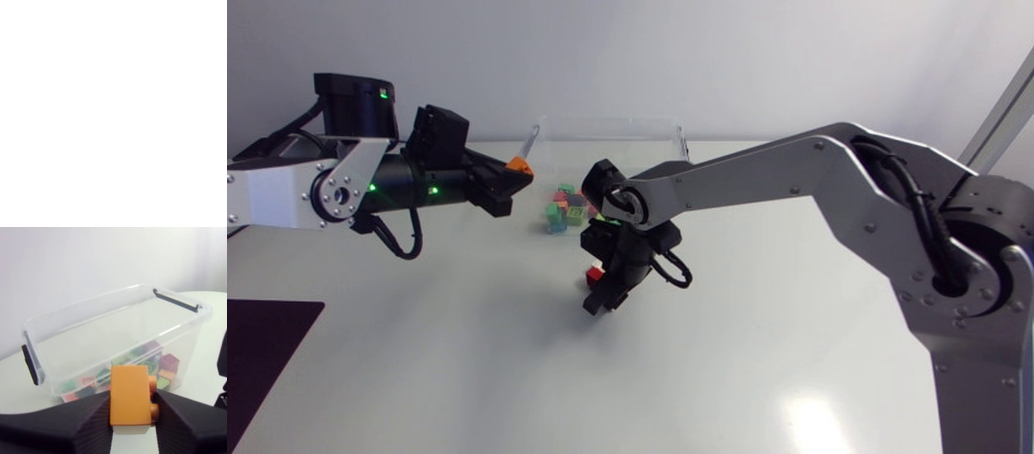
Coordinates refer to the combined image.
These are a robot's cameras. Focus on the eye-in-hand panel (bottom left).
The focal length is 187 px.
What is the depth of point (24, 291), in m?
0.464
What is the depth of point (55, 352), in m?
0.328
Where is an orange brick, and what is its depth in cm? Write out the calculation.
Position in the image: (131, 398)
Edge pixels: (110, 395), (152, 395)
Size in the image = 152 - 110 = 42 px
Physical size ≈ 2.1 cm
Depth = focal length * physical size / size in the image = 187 * 2.1 / 42 = 9.3 cm
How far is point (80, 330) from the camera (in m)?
0.348
